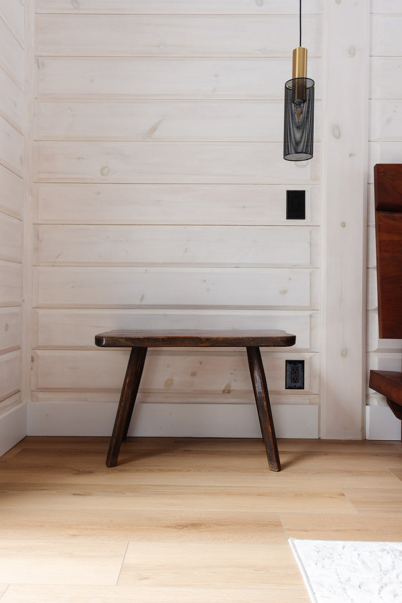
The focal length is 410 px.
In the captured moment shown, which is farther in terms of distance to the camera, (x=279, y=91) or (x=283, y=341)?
(x=279, y=91)

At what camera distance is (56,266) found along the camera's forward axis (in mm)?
1779

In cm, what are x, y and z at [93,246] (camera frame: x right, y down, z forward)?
(-47, -24, 178)

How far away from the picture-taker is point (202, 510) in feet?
3.81

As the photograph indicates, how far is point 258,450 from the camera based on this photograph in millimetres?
1629

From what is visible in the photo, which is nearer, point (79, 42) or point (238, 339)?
point (238, 339)

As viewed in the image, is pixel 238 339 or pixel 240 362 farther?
pixel 240 362

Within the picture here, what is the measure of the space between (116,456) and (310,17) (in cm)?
195

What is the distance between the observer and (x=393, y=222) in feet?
5.40

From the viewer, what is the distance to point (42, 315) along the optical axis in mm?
1780

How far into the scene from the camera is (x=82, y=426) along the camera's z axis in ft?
5.82

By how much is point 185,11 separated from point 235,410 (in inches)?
68.1

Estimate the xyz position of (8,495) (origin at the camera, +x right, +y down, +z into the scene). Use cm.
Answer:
(-58, 59, 124)

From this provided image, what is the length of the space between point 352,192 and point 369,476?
113cm

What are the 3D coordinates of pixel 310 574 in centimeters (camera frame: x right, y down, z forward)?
(24, 59, 88)

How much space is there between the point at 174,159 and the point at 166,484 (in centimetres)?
129

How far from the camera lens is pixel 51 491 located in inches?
49.9

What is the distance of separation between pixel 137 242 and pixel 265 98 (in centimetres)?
83

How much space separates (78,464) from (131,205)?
106 cm

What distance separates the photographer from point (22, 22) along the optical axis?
1.73m

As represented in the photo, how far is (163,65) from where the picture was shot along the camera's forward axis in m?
1.76
